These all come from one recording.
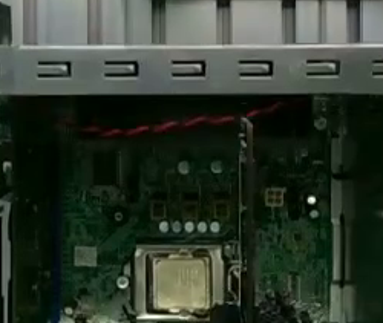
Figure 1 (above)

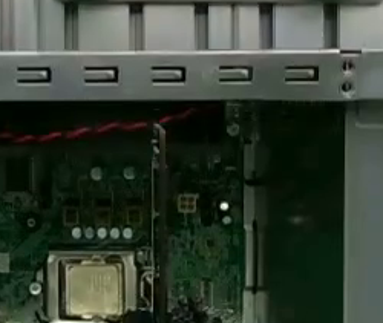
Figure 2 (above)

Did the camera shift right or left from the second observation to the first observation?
Left
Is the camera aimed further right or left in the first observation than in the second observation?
Left
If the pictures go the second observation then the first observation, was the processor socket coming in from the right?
No
